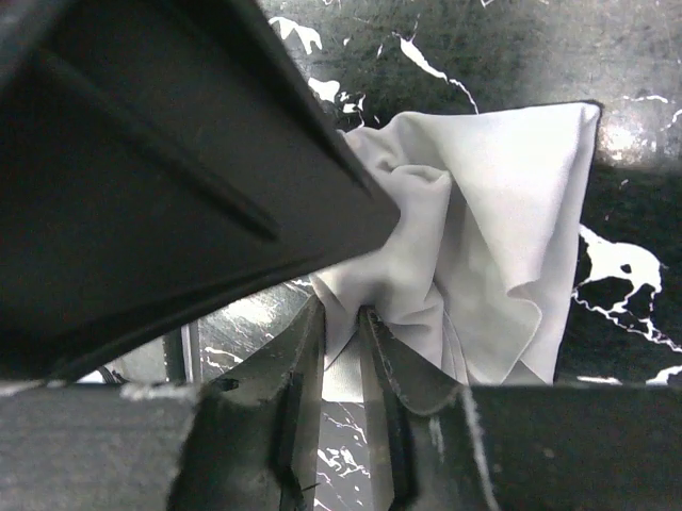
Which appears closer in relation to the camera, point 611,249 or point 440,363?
point 611,249

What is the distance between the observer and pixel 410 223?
12.2cm

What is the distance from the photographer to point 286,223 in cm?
8.3

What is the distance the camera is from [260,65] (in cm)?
6.3

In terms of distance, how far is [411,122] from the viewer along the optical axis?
0.420 feet

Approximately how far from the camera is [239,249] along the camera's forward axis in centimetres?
7.8

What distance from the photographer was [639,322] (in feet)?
0.35

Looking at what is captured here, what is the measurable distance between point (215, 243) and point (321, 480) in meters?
0.19

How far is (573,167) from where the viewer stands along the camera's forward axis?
105 millimetres

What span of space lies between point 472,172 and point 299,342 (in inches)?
2.59

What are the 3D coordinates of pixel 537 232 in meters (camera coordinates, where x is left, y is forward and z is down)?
(-0.050, 0.108, -0.007)

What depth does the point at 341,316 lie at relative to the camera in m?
0.14

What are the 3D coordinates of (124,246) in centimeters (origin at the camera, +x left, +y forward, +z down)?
(3.4, 6.4, -0.2)

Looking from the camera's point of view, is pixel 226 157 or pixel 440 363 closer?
pixel 226 157

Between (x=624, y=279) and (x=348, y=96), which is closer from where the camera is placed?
(x=624, y=279)

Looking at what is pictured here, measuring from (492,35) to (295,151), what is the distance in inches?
2.79

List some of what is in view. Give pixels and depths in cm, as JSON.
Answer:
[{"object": "underwear", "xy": [501, 213], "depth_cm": 11.3}, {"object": "blurred dark bar", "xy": [161, 171], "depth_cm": 6.2}]

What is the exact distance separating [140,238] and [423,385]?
0.178ft
